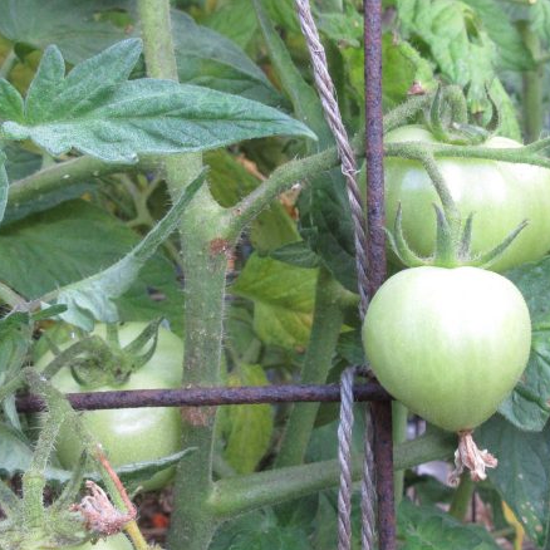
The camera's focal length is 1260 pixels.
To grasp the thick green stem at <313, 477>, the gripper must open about 8 mm.
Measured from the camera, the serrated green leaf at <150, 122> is 313 mm away.
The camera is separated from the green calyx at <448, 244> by 324 mm.
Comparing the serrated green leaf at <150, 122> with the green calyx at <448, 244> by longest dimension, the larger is the serrated green leaf.
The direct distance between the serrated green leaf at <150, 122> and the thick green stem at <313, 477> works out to 123 mm.
